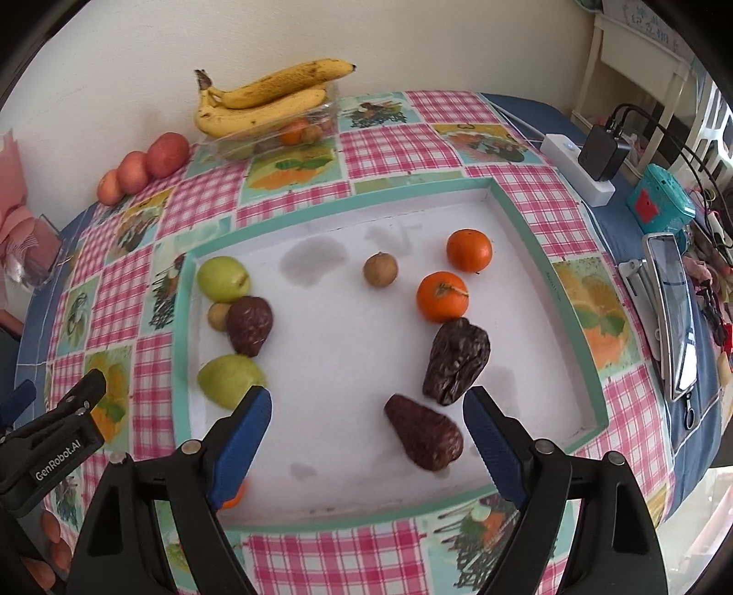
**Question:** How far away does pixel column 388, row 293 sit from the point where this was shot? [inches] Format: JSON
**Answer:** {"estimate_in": 8.3}

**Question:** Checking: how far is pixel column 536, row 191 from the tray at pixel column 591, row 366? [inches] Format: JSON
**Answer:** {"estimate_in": 7.7}

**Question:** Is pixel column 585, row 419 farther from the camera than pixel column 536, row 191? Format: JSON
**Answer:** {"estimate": false}

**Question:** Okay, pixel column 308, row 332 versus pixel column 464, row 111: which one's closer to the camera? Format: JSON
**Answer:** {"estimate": "pixel column 308, row 332"}

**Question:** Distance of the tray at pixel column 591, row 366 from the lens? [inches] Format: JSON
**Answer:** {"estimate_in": 5.8}

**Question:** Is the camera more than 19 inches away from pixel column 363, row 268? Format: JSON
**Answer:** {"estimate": false}

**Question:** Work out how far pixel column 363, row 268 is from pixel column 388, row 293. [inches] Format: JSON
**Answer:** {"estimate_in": 1.1}

